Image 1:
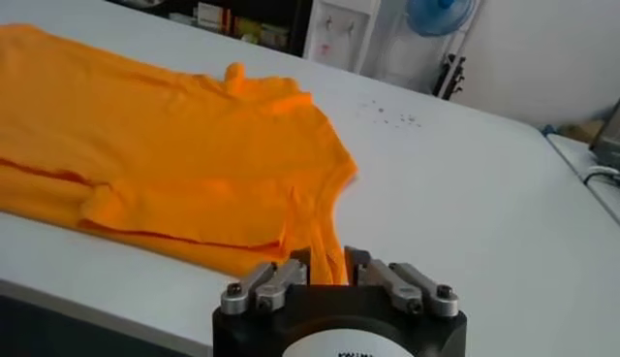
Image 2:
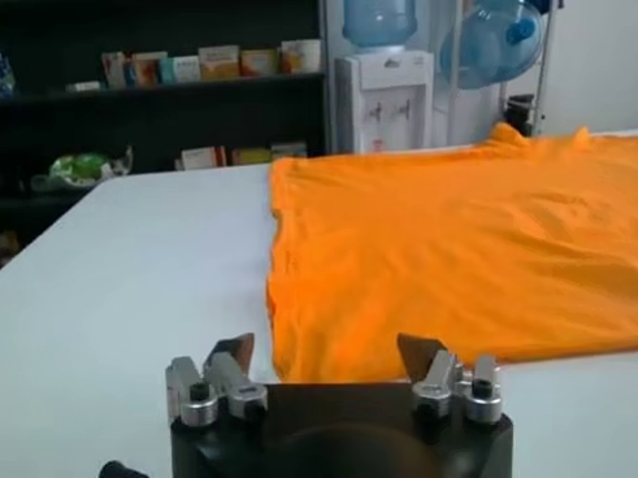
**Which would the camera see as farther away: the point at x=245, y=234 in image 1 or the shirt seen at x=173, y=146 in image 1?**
the shirt seen at x=173, y=146 in image 1

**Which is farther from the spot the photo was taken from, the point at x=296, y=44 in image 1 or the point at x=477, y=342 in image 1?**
the point at x=296, y=44 in image 1

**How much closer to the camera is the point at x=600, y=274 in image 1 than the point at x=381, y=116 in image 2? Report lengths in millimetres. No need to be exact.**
1210 millimeters

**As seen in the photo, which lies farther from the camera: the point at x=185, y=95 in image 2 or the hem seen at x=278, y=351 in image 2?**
the point at x=185, y=95 in image 2

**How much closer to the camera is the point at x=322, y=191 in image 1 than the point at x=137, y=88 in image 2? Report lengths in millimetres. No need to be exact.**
1203 millimeters

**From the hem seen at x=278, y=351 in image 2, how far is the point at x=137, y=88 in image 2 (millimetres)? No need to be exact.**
1574 millimeters

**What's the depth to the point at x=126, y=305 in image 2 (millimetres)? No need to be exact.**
315 millimeters

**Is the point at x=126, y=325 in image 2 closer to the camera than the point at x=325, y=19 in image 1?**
yes

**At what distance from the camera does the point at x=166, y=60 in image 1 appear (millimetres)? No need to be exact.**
526 millimeters

